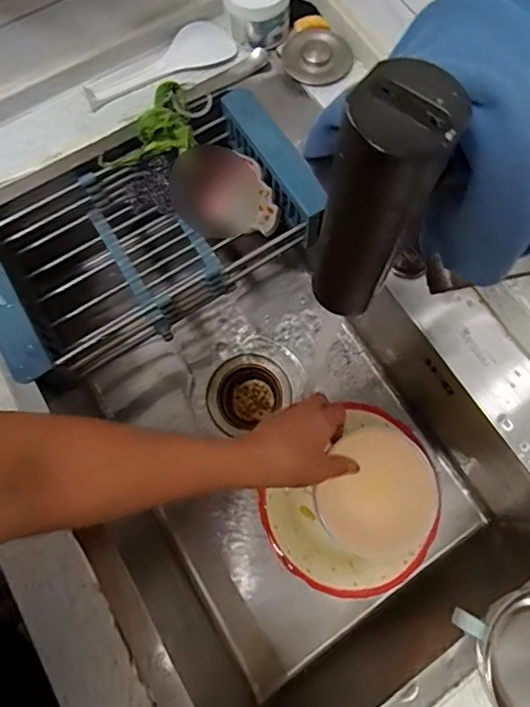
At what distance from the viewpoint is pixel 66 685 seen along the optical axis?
48.5cm

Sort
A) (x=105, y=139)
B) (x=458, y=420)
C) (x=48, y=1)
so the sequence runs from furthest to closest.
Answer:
(x=458, y=420) → (x=105, y=139) → (x=48, y=1)

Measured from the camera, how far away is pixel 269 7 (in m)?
0.58

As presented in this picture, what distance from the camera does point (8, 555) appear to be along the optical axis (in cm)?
51.6

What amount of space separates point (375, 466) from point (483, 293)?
214 millimetres

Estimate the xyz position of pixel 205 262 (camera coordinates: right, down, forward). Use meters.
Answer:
(-0.073, -0.116, 0.662)

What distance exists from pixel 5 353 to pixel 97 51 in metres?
0.36

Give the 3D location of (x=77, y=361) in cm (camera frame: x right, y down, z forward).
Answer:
(-19.6, 0.5, 57.9)

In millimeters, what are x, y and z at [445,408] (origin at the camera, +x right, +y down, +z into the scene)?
(242, 70, 725)

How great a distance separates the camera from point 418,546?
0.65 metres

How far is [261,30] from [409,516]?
1.905ft

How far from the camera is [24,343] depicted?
56.9 centimetres

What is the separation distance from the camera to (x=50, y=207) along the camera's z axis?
0.63 metres

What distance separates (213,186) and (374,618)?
0.54 metres

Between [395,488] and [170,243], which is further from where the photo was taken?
[170,243]

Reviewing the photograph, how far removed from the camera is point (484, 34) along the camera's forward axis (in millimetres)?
177

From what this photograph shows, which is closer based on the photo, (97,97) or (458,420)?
(97,97)

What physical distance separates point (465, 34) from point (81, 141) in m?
0.55

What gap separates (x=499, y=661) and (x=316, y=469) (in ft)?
0.69

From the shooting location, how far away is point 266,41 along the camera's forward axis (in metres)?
0.62

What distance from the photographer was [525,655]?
1.551 feet

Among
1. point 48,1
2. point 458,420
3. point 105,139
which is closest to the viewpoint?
point 48,1

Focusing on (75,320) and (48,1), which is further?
(75,320)
